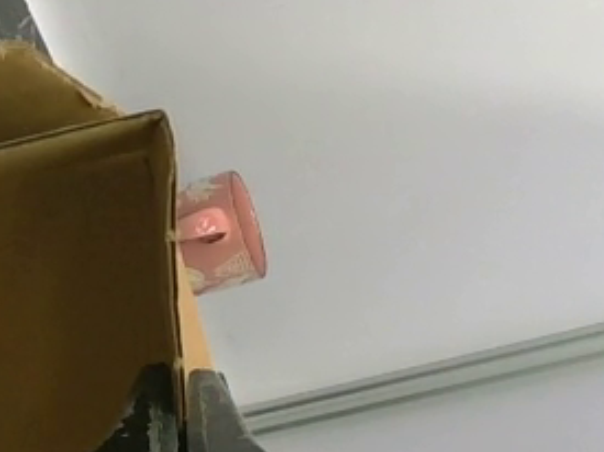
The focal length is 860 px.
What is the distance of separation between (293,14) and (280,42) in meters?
0.026

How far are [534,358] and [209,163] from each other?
0.383 metres

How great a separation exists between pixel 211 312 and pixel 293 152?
7.70 inches

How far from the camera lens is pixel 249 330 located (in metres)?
0.876

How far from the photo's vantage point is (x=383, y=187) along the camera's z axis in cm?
79.2

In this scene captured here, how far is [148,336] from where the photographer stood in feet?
0.522

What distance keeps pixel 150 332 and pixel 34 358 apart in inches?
0.93

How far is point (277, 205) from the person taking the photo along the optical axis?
0.796 meters

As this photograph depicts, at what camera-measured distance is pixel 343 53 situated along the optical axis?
2.364 ft

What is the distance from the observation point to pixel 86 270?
16.0cm

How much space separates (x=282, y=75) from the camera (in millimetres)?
728

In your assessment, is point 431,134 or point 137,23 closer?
point 137,23

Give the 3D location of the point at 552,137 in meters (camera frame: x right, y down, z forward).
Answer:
(0.211, -0.075, 0.774)

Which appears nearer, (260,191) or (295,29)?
(295,29)

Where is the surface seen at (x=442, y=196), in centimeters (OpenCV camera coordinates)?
(12.4, -2.6, 80.1)

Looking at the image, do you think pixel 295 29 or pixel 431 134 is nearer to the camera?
pixel 295 29

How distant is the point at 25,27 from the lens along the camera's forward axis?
0.636 metres

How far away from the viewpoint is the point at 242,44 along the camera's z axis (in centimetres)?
71.2

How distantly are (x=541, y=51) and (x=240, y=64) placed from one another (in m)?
0.243

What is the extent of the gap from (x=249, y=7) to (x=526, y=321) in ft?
1.384

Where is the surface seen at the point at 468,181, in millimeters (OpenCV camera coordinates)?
(145, -39, 794)
